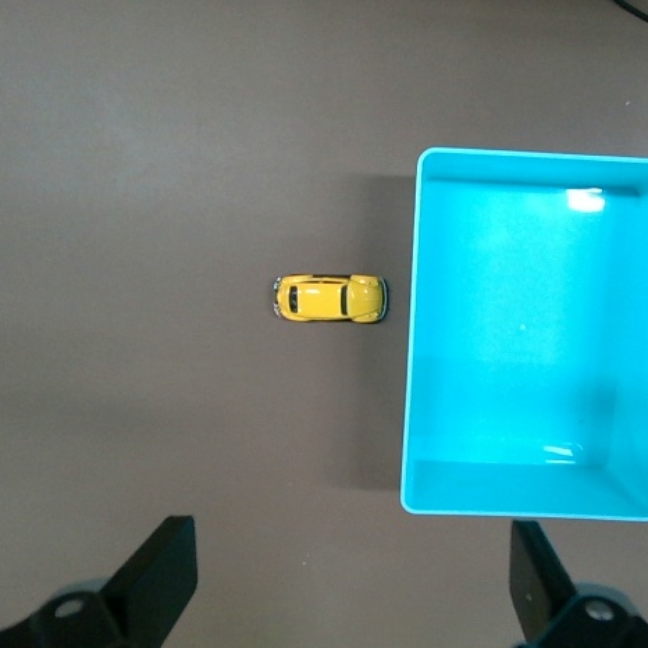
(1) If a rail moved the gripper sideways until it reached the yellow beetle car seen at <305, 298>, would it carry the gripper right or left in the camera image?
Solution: left
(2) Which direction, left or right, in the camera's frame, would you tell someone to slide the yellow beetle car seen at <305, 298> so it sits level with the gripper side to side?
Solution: right
